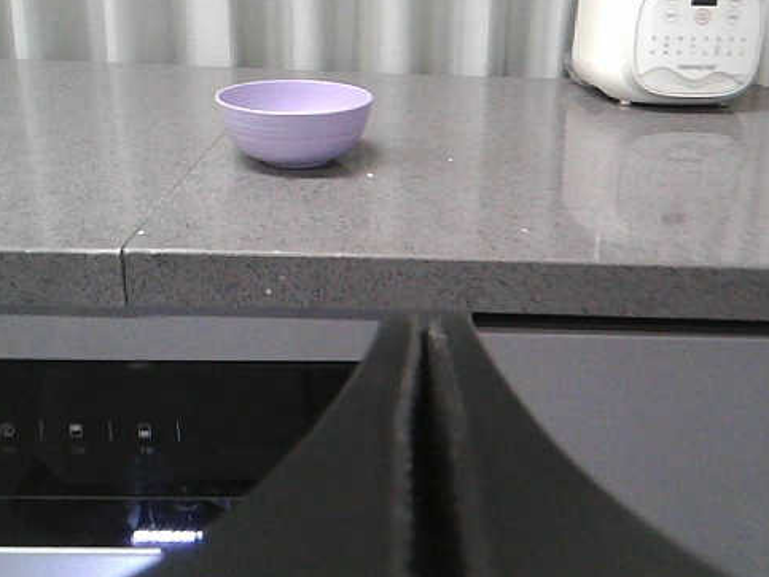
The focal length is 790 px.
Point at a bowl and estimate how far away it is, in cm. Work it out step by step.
Pixel: (288, 123)
Endpoints: (225, 124), (365, 124)
Apparent size = 365 - 225 = 140 px
True size ~ 11.5 cm
Depth = focal length * true size / apparent size = 790 * 11.5 / 140 = 64.9 cm
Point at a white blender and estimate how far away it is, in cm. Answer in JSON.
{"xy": [671, 8], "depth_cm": 90.4}
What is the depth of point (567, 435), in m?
0.576
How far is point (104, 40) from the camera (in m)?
1.132
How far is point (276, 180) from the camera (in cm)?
65.0
